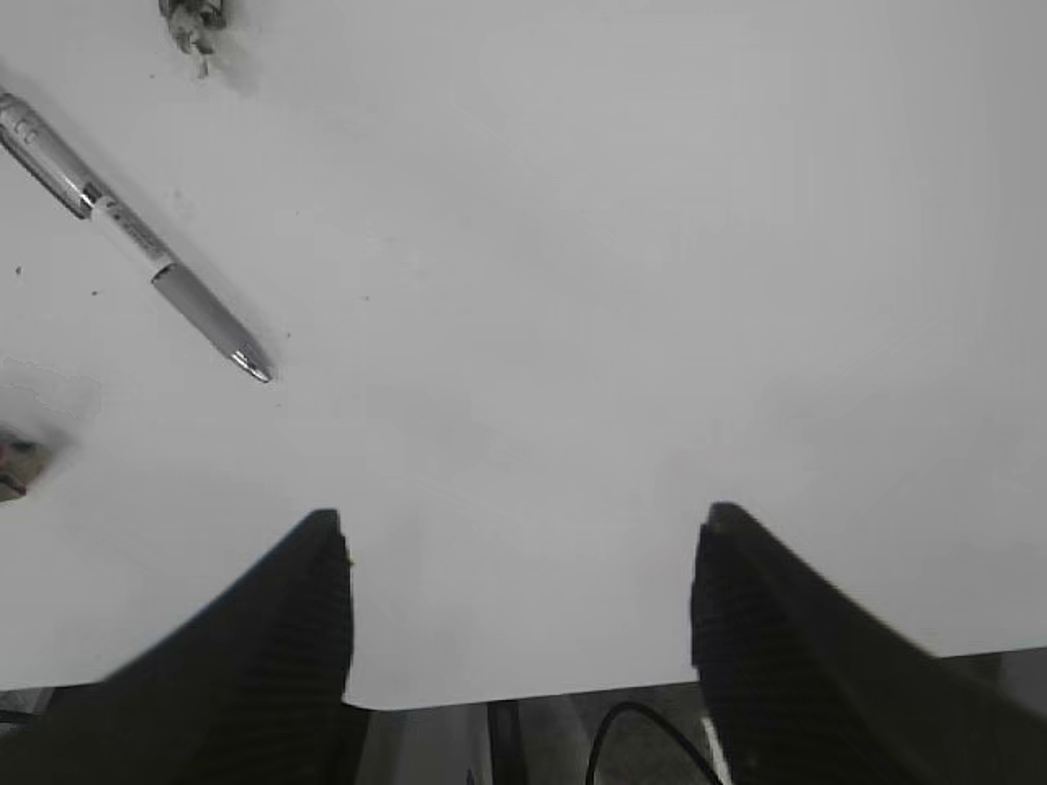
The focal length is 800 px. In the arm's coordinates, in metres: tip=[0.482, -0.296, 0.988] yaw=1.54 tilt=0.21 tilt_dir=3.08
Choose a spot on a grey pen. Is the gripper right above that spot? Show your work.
Grey pen: at (26, 138)
Going straight down, the gripper lands at: (506, 320)
Error right in the picture ≈ -0.173 m
Error up in the picture ≈ 0.068 m
Picture right, in the arm's axes = (cos(yaw), sin(yaw)) = (cos(1.54), sin(1.54)) = (0.031, 1.000)
Picture up, in the arm's axes = (-sin(yaw), cos(yaw)) = (-1.000, 0.031)
Move = error right × picture right + error up × picture up = -0.173 × (0.031, 1.000) + 0.068 × (-1.000, 0.031) = (-0.073, -0.171) m
Target = tip + move = (0.482, -0.296) + (-0.073, -0.171) = (0.409, -0.467) m
Length of the move = √((-0.073)² + (-0.171)²) = 0.186 m
Lined up (within 0.02 m)? 0.186 ≥ 0.02, so no
